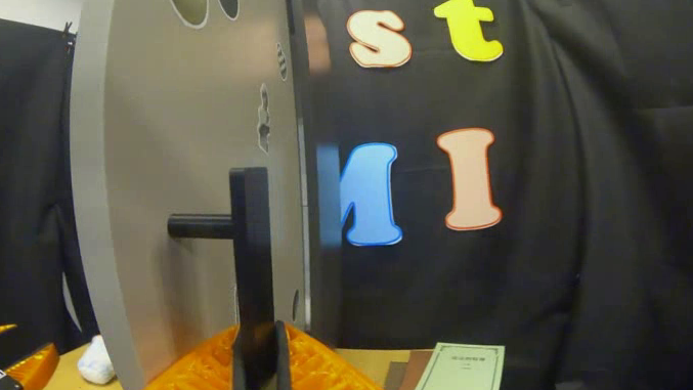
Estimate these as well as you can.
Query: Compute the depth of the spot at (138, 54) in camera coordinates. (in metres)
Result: 0.086 m
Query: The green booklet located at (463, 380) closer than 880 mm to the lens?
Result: yes
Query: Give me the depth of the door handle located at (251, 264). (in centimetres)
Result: 10.2 cm
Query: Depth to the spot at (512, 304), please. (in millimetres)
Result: 825 mm
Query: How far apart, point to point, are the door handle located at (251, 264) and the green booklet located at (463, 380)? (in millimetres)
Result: 617 mm
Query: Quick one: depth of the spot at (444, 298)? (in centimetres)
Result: 86.2 cm
